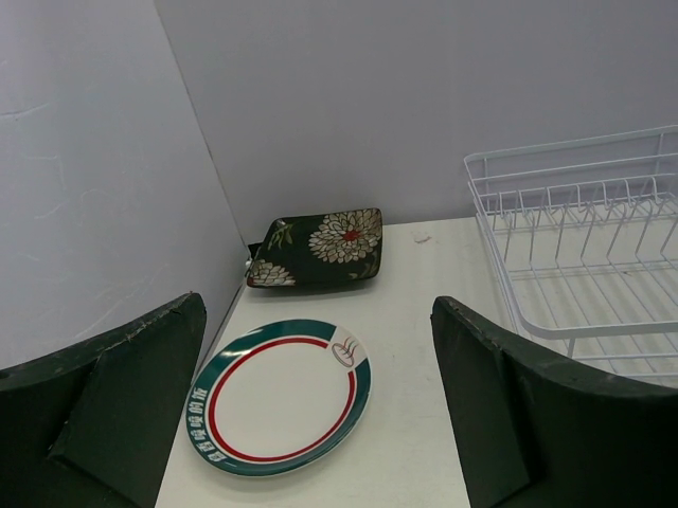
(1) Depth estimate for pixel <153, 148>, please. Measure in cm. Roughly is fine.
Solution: About 52 cm
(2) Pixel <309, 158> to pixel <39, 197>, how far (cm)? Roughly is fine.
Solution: About 40 cm
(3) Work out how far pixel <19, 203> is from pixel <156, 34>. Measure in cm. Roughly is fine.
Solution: About 34 cm
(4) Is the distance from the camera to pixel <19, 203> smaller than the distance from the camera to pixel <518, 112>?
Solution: Yep
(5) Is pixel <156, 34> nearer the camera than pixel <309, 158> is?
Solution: Yep
